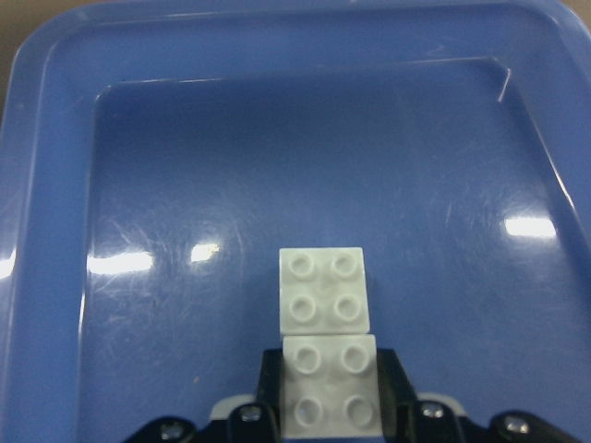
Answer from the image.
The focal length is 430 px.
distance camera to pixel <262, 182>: 20 centimetres.
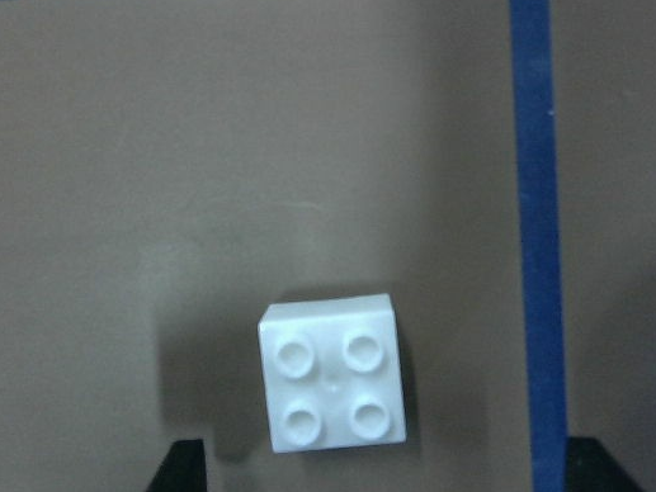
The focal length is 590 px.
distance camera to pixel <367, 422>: 14 centimetres.
